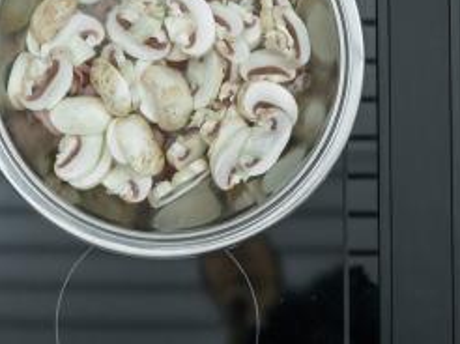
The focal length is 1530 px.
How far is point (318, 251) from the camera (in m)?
0.998
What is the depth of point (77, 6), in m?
0.978
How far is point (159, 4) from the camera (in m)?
0.972
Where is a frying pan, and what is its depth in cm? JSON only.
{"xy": [30, 137], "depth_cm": 95.1}
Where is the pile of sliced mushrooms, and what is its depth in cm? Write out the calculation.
Position in the image: (165, 62)
Edges: (15, 107), (303, 25)
Size in pixels = √((303 - 15)² + (107 - 25)²) = 299 px
Actual size ≈ 18.9 cm
Distance = focal length × actual size / size in pixels = 1530 × 18.9 / 299 = 96.7 cm
